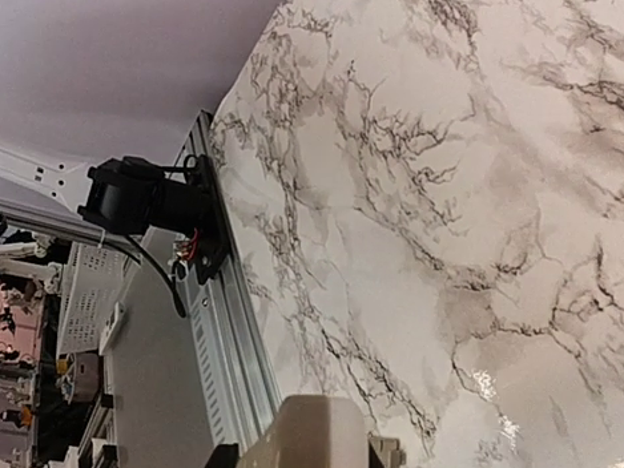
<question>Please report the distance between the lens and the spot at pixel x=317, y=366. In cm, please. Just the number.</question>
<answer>32.9</answer>
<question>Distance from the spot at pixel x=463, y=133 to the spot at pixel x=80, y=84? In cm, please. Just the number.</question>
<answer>57.7</answer>
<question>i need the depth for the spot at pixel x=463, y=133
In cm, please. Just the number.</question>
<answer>26.6</answer>
